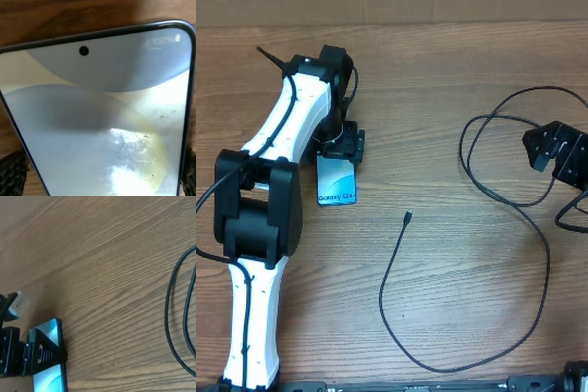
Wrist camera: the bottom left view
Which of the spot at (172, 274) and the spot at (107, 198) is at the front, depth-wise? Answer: the spot at (172, 274)
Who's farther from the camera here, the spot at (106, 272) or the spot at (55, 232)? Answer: the spot at (55, 232)
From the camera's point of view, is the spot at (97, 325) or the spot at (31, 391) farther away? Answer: the spot at (31, 391)
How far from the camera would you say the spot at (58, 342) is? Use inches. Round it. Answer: 19 inches
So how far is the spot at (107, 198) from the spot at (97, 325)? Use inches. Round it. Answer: 9 inches
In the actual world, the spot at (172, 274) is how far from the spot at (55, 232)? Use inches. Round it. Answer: 11 inches
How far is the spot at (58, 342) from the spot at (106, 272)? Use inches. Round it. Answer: 6 inches
